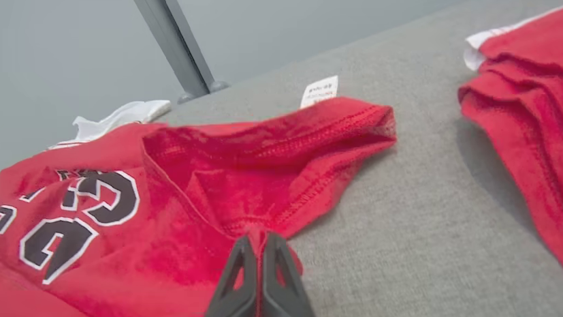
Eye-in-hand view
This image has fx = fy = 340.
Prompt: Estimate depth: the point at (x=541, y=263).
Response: Approximately 13.0cm

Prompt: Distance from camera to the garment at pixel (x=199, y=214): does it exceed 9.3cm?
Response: Yes

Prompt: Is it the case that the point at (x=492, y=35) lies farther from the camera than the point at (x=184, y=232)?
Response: Yes

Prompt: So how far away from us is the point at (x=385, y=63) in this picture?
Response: Approximately 28.2cm

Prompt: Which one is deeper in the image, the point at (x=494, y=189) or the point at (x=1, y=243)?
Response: The point at (x=1, y=243)

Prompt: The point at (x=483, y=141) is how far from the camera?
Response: Approximately 18.5cm

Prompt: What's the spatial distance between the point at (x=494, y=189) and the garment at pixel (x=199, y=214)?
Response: Approximately 13.7cm

